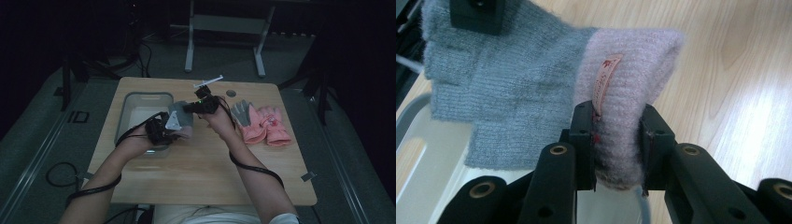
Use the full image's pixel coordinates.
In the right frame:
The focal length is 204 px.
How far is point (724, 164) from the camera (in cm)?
19.4
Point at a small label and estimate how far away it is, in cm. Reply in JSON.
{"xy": [604, 79], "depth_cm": 9.9}
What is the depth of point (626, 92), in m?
0.091
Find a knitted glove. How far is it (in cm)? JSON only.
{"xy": [513, 88], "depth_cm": 11.4}
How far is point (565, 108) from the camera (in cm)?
12.3
